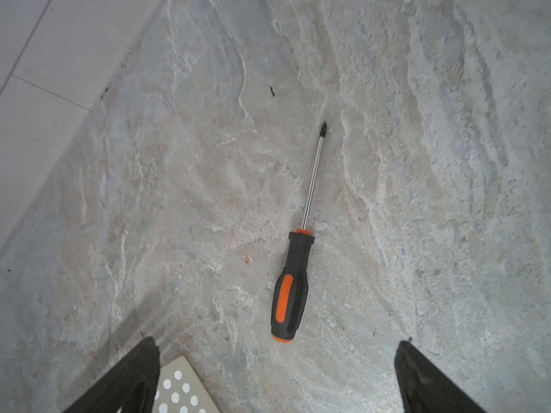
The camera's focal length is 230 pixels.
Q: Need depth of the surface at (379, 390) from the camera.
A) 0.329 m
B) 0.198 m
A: B
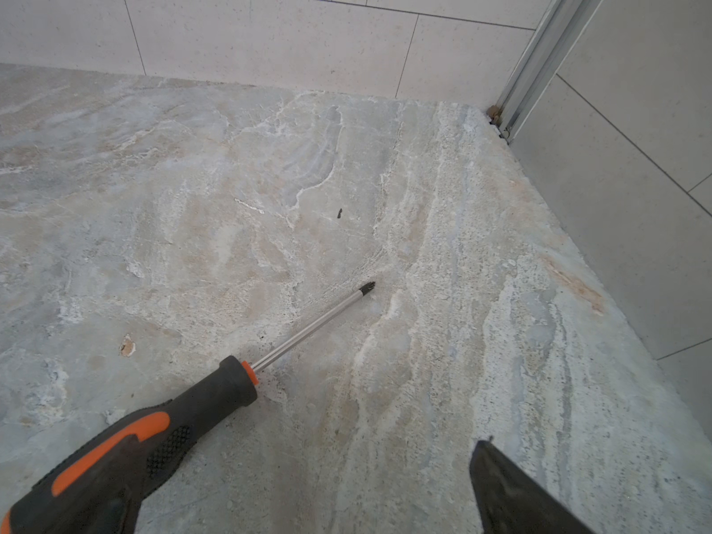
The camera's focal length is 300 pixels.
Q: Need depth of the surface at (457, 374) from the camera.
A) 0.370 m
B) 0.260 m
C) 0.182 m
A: C
